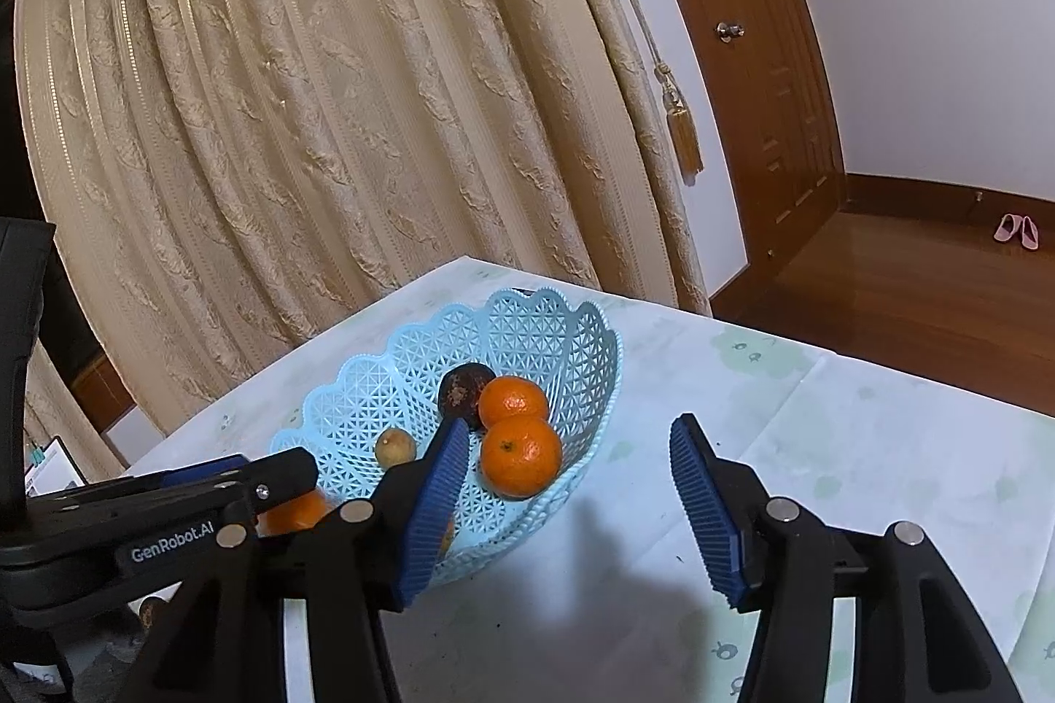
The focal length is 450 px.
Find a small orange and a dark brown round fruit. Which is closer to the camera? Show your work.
Small orange: pixel (523, 447), depth ≈ 19.3 cm
Dark brown round fruit: pixel (458, 394), depth ≈ 26.3 cm
Depths: 19.3 < 26.3
Answer: small orange
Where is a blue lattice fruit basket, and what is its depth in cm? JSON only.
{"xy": [543, 342], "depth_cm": 27.5}
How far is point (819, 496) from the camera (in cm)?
14.9
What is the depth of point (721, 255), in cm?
142.5
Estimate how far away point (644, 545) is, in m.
0.164
